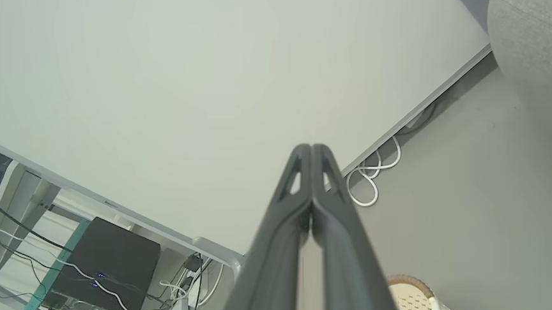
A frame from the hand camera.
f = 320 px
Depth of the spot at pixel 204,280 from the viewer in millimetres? 1407
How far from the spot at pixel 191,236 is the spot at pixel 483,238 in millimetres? 789
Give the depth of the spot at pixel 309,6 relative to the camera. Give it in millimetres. 589
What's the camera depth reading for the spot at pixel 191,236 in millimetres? 996
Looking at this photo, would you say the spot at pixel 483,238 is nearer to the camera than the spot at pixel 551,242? no
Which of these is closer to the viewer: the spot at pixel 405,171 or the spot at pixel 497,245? spot at pixel 497,245
